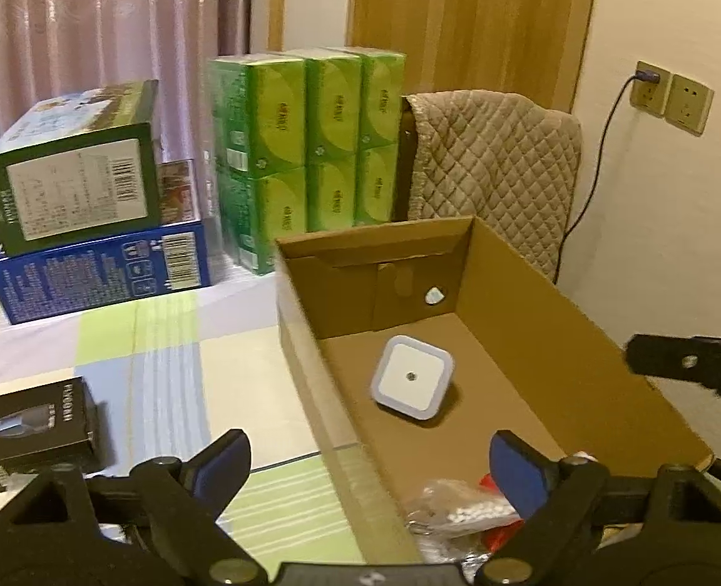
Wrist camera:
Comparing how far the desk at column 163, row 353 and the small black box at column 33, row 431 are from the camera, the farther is the desk.
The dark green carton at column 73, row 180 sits 42.0 centimeters from the camera.
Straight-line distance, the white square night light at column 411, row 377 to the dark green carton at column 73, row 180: 40.1 centimeters.
